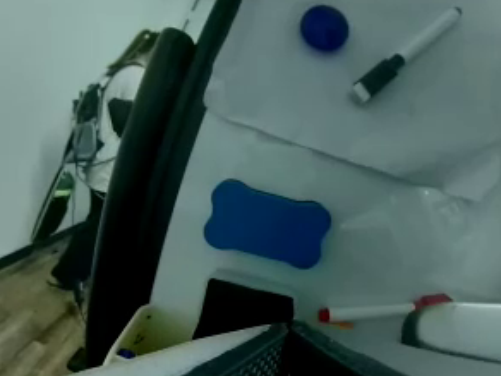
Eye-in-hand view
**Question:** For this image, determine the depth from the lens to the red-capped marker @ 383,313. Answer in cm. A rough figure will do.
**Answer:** Approximately 17 cm.

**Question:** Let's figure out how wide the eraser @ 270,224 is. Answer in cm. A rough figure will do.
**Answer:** Approximately 4 cm.

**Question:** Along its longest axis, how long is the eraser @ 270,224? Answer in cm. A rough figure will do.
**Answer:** Approximately 7 cm.

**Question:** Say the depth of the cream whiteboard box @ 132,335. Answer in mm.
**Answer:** Approximately 141 mm.

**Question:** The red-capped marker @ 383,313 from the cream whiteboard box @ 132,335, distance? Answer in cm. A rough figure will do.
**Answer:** Approximately 17 cm.

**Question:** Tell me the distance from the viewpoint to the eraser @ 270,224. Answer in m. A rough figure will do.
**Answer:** Approximately 0.15 m.

